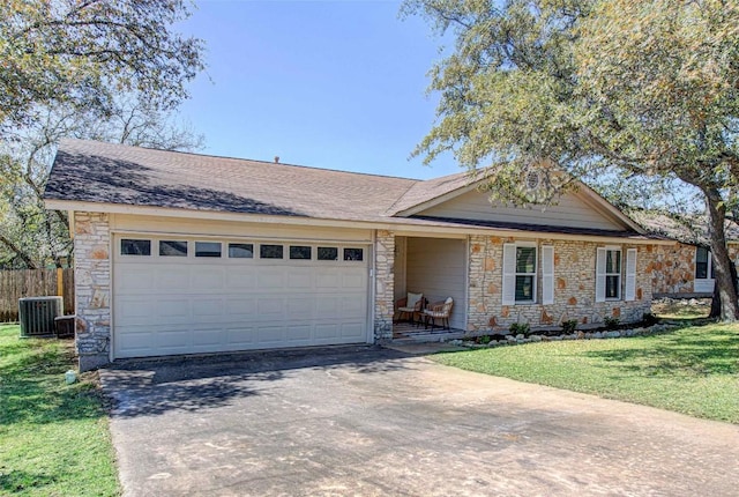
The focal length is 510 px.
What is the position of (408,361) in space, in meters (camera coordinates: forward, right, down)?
(9.45, 0.72, 2.08)

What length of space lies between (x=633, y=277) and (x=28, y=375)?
15.1 metres

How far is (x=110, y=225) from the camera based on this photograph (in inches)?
335

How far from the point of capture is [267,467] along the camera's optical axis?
4.33 meters

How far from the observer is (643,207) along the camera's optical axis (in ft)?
60.1

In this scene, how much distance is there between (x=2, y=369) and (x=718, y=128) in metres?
12.2

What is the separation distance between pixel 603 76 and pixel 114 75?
9.49 meters

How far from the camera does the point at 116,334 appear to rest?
8.68 m

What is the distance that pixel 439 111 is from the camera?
1775 cm

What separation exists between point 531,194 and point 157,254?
7.93 m

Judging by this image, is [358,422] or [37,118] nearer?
[358,422]

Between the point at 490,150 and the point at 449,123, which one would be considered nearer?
the point at 490,150

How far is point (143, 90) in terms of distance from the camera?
11148 mm

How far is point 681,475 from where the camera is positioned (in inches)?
168

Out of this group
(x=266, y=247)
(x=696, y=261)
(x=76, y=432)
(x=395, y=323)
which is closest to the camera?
(x=76, y=432)

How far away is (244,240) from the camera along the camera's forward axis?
32.0ft

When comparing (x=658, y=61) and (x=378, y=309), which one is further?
(x=378, y=309)

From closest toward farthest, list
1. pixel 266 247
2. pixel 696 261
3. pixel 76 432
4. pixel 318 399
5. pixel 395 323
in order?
pixel 76 432 < pixel 318 399 < pixel 266 247 < pixel 395 323 < pixel 696 261

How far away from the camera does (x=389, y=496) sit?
3812 millimetres

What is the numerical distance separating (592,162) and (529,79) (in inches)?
87.1

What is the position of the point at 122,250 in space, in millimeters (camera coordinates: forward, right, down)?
(8742, -4218, 30)

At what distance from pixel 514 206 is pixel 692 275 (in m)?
13.9

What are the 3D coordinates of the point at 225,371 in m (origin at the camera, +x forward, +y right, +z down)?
(8.19, -2.30, 1.97)
